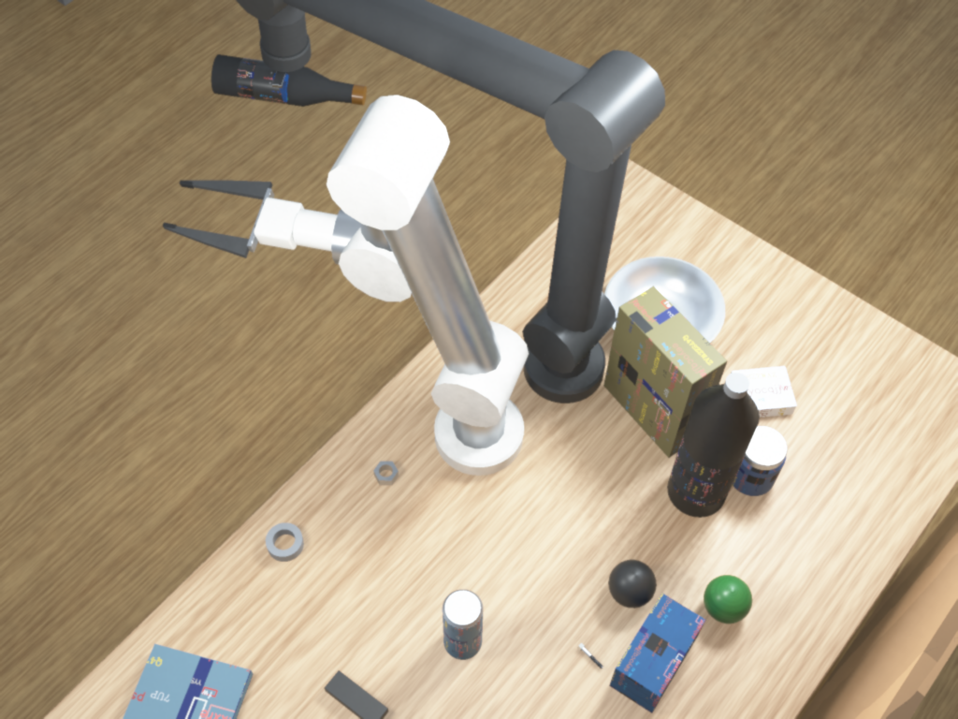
What is the distance between the camera and point (501, 690)?
a: 2.93 metres b: 5.42 metres c: 1.59 metres
=> c
What is the distance between the camera and the jar at (762, 462)?
a: 0.48 metres b: 1.66 metres c: 0.90 metres d: 3.09 metres
=> b
What is the distance between the camera and the nut at (386, 479)?
a: 1.73 metres b: 0.92 metres
=> a
What is the distance between the camera and the ball at (631, 583)?
a: 0.56 metres b: 2.71 metres c: 1.60 metres d: 0.95 metres
=> c
What is the distance between the camera and point (347, 126)?
a: 2.17 metres b: 4.31 metres c: 6.08 metres d: 3.05 metres
=> d
What is the distance between the camera and point (539, 212)?
a: 2.91 metres b: 0.94 metres c: 1.66 metres
=> a
